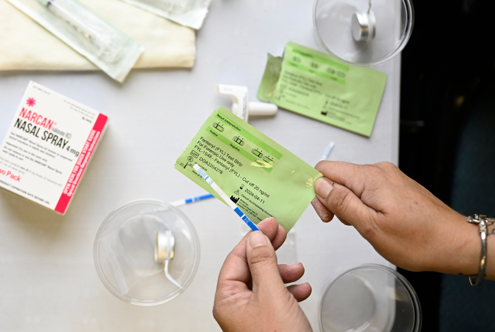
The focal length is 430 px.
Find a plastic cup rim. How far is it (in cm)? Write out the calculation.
Pixel: (135, 300)
Edge pixels: (94, 265), (198, 242)
Size in pixels = sqrt((198 - 94)^2 + (265 - 242)^2) = 107 px
True size ≈ 10.2 cm
Depth = focal length * true size / size in pixels = 430 * 10.2 / 107 = 41.0 cm
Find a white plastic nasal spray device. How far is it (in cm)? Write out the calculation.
Pixel: (245, 103)
Edge pixels: (216, 87), (273, 115)
Size in pixels = sqrt((273 - 216)^2 + (115 - 87)^2) = 64 px
True size ≈ 6.2 cm
Depth = focal length * true size / size in pixels = 430 * 6.2 / 64 = 41.7 cm
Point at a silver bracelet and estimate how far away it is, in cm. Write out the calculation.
Pixel: (483, 259)
Edge pixels: (478, 285), (480, 214)
Size in pixels = sqrt((480 - 478)^2 + (285 - 214)^2) = 71 px
True size ≈ 5.8 cm
Depth = focal length * true size / size in pixels = 430 * 5.8 / 71 = 35.1 cm
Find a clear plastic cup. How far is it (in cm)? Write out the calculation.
Pixel: (139, 252)
Edge pixels: (136, 303), (154, 200)
Size in pixels = sqrt((154 - 136)^2 + (303 - 200)^2) = 105 px
True size ≈ 10.2 cm
Depth = focal length * true size / size in pixels = 430 * 10.2 / 105 = 41.8 cm
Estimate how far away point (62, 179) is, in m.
0.385
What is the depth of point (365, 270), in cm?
43.0
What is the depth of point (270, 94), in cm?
43.4
